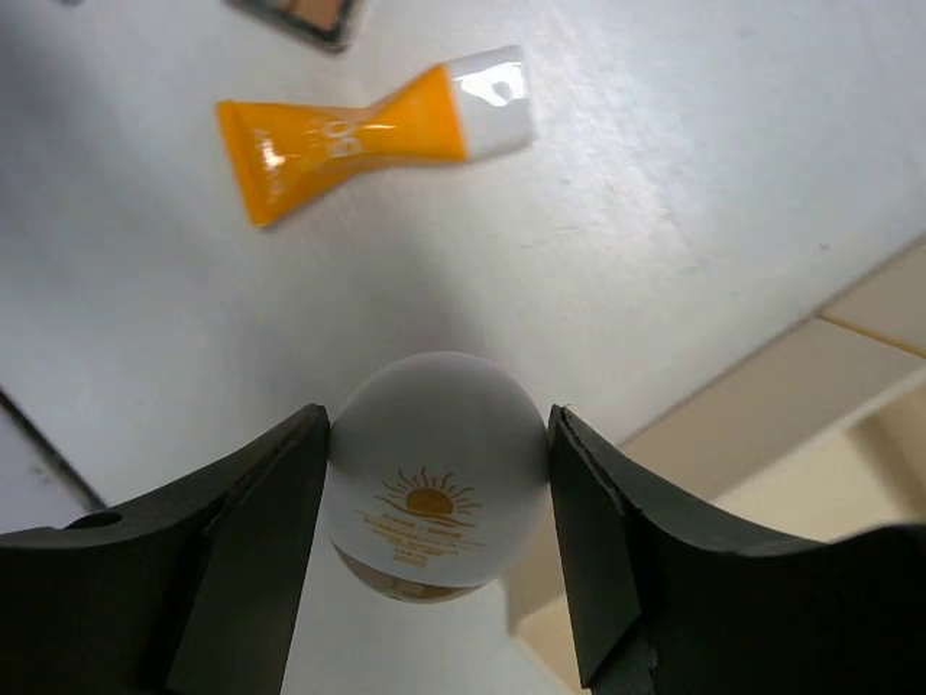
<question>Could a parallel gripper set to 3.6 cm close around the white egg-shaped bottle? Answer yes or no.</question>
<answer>no</answer>
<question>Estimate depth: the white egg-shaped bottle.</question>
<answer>about 13.6 cm</answer>
